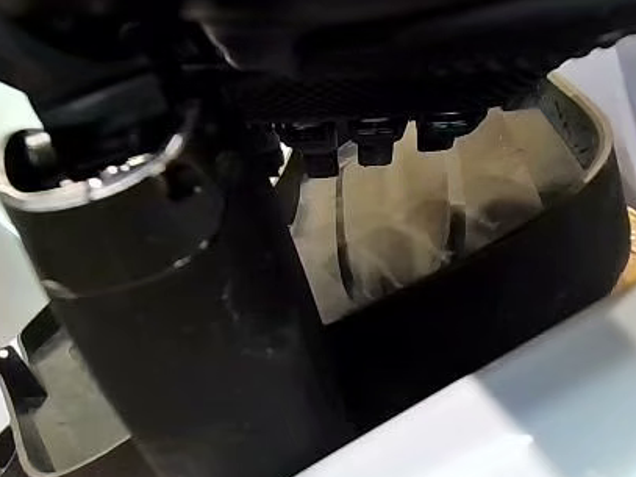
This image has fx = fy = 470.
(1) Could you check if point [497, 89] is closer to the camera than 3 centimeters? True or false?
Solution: false
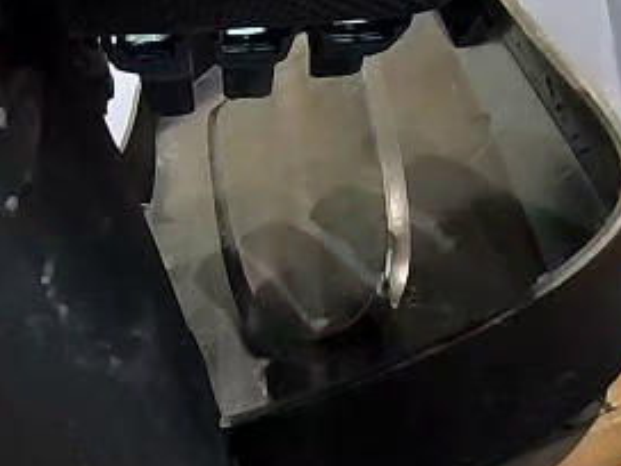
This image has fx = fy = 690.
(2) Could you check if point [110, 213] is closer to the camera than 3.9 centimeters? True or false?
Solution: false
